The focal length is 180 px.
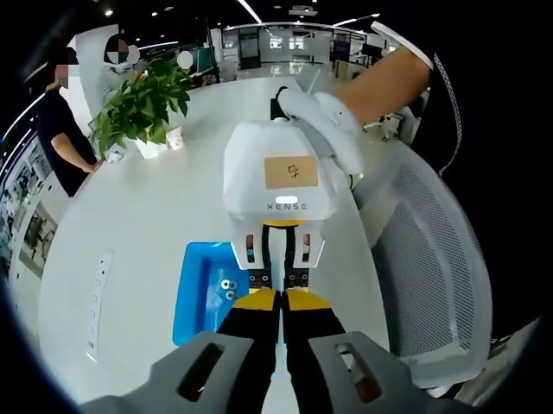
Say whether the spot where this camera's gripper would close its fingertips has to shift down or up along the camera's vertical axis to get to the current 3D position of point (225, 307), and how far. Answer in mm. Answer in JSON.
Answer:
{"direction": "down", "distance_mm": 95}

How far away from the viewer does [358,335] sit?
0.06 m

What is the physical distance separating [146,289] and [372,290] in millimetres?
409

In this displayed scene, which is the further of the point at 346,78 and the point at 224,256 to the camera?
the point at 346,78

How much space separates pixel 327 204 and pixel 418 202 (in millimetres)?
277

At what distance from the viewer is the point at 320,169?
0.284ft

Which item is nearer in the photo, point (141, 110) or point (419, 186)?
point (419, 186)

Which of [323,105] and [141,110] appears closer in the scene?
[323,105]

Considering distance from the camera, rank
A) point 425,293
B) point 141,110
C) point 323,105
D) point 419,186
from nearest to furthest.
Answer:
point 323,105
point 425,293
point 419,186
point 141,110

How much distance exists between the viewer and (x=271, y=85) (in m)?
1.07

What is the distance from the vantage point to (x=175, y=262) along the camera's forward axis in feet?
0.96

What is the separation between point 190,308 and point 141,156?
64.2 cm

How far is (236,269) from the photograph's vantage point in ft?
0.94

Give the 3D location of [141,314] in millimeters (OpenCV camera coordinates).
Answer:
(-255, 194, 220)

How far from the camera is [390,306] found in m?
0.25

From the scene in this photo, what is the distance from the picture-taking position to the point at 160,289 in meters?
0.26

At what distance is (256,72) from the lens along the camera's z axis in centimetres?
382.2

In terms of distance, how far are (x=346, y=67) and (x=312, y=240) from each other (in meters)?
4.91

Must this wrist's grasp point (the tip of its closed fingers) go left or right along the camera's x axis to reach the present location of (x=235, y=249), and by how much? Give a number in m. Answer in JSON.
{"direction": "left", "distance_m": 0.044}

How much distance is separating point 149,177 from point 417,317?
29.08 inches

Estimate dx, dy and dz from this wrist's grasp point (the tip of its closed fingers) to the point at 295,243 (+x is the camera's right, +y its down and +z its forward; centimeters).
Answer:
(1.1, -2.8, 4.4)

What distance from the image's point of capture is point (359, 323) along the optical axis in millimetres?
224

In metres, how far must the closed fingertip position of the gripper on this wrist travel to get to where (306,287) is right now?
0.06

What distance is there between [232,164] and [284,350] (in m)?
0.26

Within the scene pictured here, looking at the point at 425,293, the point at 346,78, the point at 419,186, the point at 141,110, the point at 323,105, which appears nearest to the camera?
the point at 323,105

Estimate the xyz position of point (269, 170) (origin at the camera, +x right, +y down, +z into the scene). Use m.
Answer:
(-0.005, -0.018, 0.084)

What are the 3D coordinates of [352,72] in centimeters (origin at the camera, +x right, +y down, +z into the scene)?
(177.1, -333.0, 325.3)
